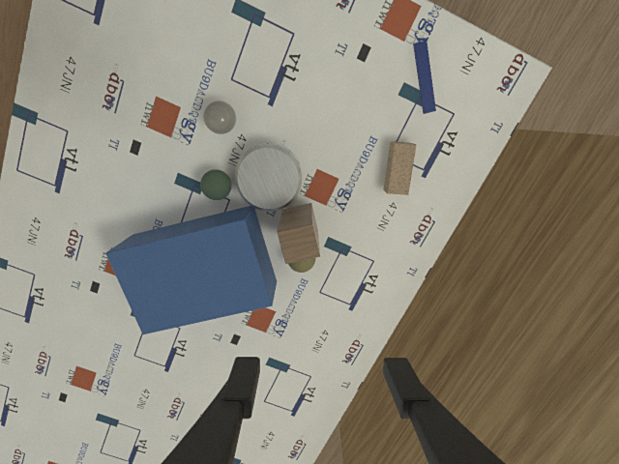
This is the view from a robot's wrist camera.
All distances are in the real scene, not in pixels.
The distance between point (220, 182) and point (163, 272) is 13.2 centimetres.
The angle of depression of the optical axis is 72 degrees.
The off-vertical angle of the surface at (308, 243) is 90 degrees.
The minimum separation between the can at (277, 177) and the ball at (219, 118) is 3.2 centimetres.
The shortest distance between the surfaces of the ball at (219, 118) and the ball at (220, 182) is 4.5 centimetres.
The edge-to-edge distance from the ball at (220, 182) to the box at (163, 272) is 2.1 centimetres.
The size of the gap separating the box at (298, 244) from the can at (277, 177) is 0.7 centimetres.
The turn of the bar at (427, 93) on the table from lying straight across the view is 76 degrees.
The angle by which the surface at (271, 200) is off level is 0 degrees.
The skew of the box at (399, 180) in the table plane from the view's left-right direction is 86 degrees.
